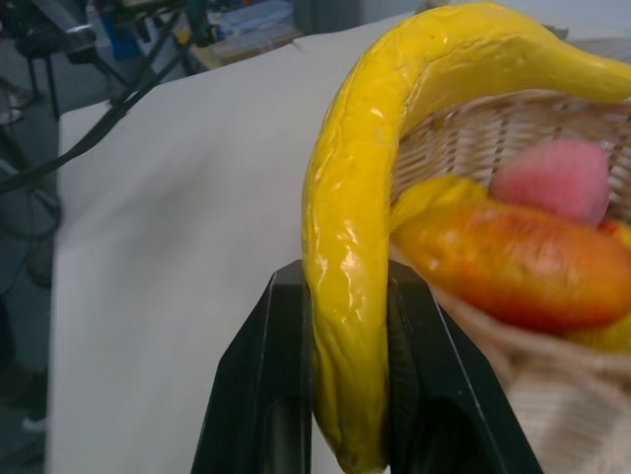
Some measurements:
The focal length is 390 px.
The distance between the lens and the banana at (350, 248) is 0.07 metres.
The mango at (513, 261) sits 0.17 metres from the camera.
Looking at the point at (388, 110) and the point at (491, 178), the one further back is the point at (491, 178).
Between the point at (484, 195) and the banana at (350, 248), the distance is 0.21 metres.
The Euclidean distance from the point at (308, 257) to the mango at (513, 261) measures 0.13 metres.
